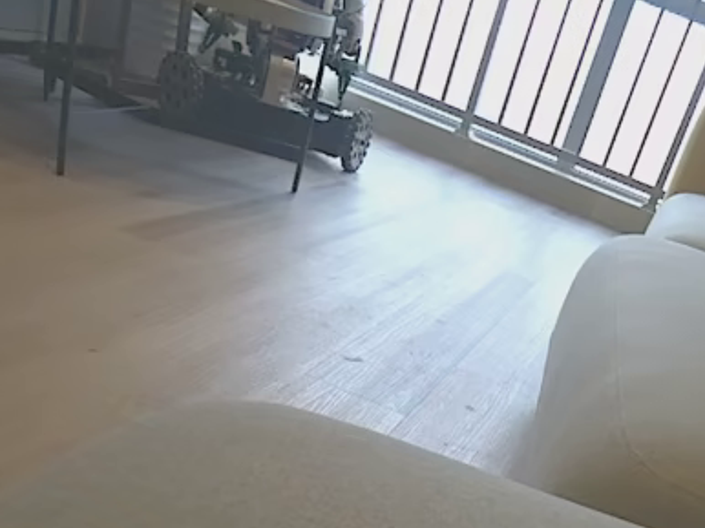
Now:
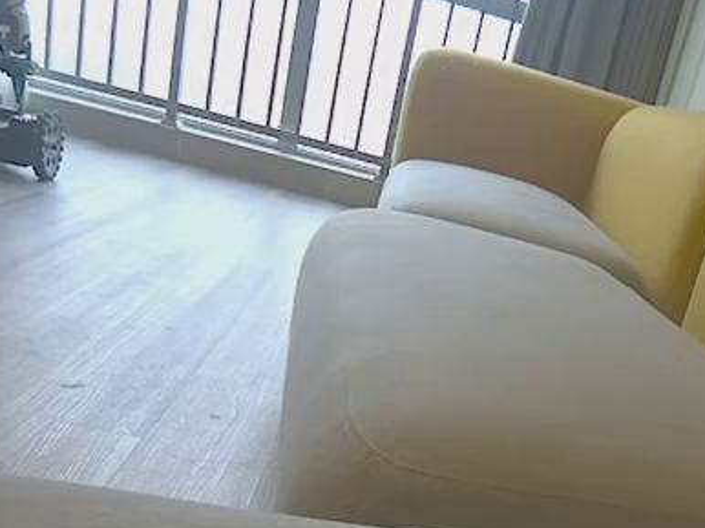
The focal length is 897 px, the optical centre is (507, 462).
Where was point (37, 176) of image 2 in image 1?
[343, 167]
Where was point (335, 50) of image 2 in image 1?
[629, 79]
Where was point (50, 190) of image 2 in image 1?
[352, 182]
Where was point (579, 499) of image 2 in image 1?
out of view
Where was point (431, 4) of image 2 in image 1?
out of view
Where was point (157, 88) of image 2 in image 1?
[458, 99]
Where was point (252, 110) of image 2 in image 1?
[540, 128]
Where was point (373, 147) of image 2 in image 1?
[648, 176]
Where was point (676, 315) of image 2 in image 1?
out of view
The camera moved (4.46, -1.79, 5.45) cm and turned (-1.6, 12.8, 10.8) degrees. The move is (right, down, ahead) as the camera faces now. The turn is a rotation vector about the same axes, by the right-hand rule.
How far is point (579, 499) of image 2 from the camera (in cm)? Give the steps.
In image 1: out of view, so can't triangulate
Depth by eye ≈ 72.5 cm
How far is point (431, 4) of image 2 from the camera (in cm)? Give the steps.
In image 1: out of view, so can't triangulate
Depth by eye ≈ 321.9 cm
